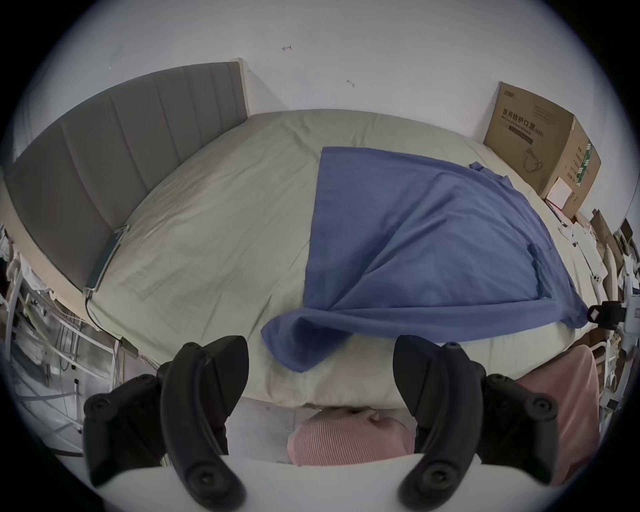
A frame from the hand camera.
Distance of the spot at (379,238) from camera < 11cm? no
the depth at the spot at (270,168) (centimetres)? 36.7cm
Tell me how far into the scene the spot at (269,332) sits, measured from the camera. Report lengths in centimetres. 15.8cm
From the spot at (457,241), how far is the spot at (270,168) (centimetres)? 37.5cm
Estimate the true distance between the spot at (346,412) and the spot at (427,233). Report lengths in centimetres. 24.0cm
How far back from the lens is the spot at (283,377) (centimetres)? 14.3cm
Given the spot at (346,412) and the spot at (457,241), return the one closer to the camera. the spot at (346,412)
